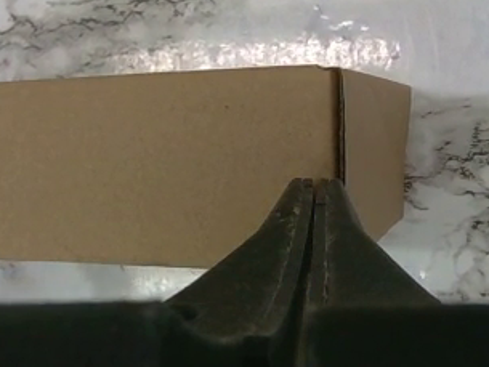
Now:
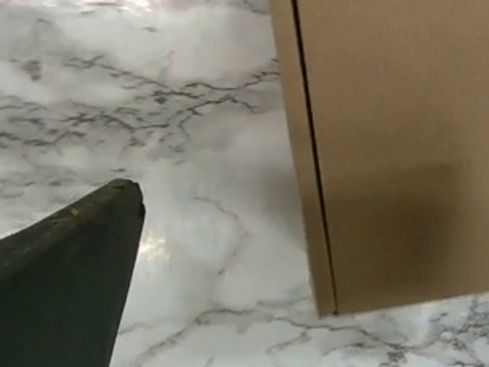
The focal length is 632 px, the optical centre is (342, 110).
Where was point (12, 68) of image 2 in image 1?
out of view
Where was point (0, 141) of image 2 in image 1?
[89, 25]
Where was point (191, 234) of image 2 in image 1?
hidden
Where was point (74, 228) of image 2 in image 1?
on the gripper
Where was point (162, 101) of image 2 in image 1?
out of view
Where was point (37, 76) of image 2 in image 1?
out of view
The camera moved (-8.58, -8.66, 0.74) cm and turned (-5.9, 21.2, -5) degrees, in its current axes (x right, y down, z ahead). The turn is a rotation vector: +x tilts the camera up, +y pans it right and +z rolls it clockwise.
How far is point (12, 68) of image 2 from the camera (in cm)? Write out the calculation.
Same point in image 1: out of view, so can't triangulate
Depth by eye ≈ 20.3 cm
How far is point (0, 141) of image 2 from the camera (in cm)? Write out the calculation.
Same point in image 1: (89, 25)
Lens distortion: small
Without the rotation = (89, 25) rotated by (5.9, -21.2, 5) degrees = (-244, -117)
Parallax in y = -117 - 141 = -258 px
Pixels from centre = -117 - 110 = -227 px
Depth = (focal length * move down - pixels from centre * move ahead) / parallax = (632 * (-8.66) - (-227) * 0.74) / (-258) = (-5473.12 - (-167.98)) / (-258) = -5305.14 / (-258) = 20.6 cm
